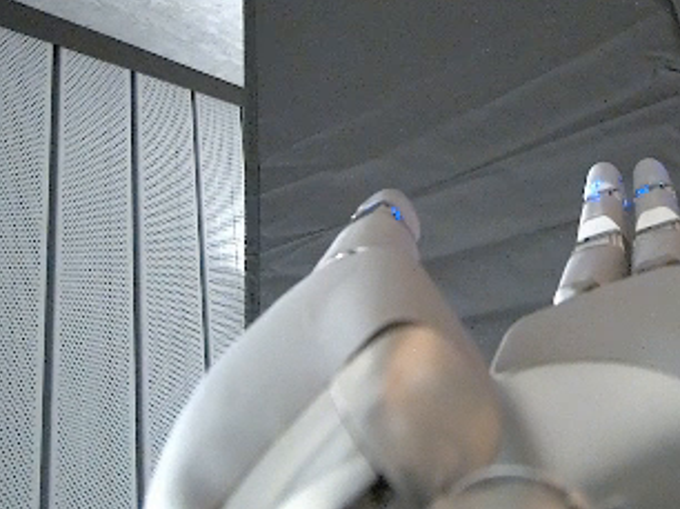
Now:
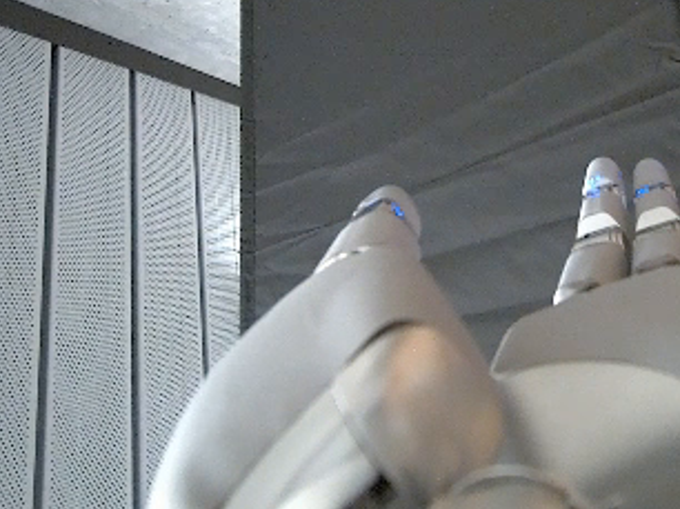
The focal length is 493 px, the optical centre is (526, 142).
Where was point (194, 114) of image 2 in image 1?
[194, 114]
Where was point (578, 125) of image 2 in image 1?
[578, 131]
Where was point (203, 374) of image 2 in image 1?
[204, 373]
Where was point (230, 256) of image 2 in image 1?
[231, 257]
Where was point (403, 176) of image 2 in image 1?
[404, 180]
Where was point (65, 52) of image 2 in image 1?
[67, 53]
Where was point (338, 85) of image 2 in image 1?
[341, 90]
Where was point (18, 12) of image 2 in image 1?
[21, 14]
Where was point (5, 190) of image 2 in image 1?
[9, 192]
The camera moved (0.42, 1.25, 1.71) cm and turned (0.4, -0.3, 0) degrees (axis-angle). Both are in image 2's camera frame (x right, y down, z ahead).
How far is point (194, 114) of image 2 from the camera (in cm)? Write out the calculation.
Match in image 1: (194, 114)
Lens distortion: small
Corrected for the turn = (194, 114) rotated by (-0.4, 0.3, 0) degrees = (198, 118)
Shift in x = 198 − 194 = 4 px, too small to triangulate
Estimated depth ≈ 189.0 cm
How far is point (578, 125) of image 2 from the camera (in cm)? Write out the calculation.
Match in image 1: (578, 131)
Lens distortion: small
Corrected for the turn = (578, 131) rotated by (-0.4, 0.3, 0) degrees = (581, 134)
Shift in y = 134 − 125 = 9 px, too small to triangulate
Estimated depth ≈ 64.3 cm
